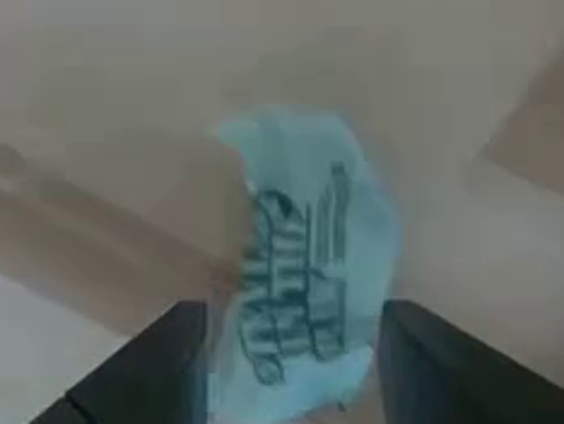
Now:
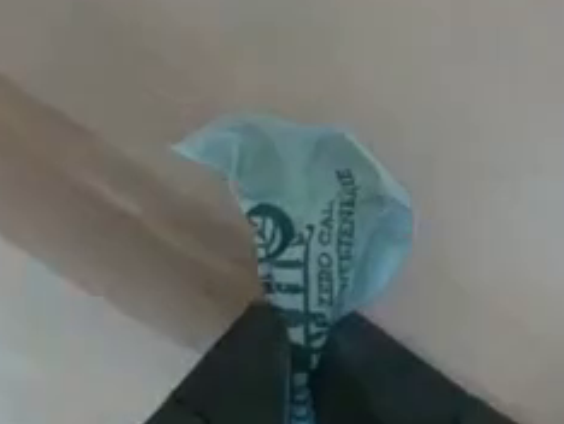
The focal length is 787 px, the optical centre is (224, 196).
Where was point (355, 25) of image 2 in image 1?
[185, 1]
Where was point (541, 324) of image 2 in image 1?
[414, 270]
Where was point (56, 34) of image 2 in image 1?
out of view
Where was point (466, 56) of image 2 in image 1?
[292, 20]
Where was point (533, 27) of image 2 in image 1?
out of view
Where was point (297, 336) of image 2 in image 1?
on the gripper
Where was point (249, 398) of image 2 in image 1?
on the gripper
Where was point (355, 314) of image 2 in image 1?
on the gripper
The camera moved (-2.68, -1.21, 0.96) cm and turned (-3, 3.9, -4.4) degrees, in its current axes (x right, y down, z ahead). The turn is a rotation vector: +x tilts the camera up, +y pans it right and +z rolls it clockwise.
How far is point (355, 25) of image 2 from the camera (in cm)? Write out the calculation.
Same point in image 1: (185, 1)
Lens distortion: small
Without the rotation = (185, 1) rotated by (3, -3.9, 4.4) degrees = (147, -49)
Disparity in x = 147 - 355 = -208 px
Pixels from centre = 147 - 224 = -77 px
Depth = (focal length * move right - pixels from centre * move ahead) / disparity = (787 * (-2.68) - (-77) * 0.96) / (-208) = (-2109.16 - (-73.92)) / (-208) = -2035.24 / (-208) = 9.8 cm
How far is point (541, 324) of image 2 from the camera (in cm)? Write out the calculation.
Same point in image 1: (414, 270)
Lens distortion: small
Without the rotation = (414, 270) rotated by (3, -3.9, 4.4) degrees = (353, 240)
Disparity in x = 353 - 541 = -188 px
Pixels from centre = 353 - 224 = 129 px
Depth = (focal length * move right - pixels from centre * move ahead) / disparity = (787 * (-2.68) - 129 * 0.96) / (-188) = (-2109.16 - 123.84) / (-188) = -2233 / (-188) = 11.9 cm
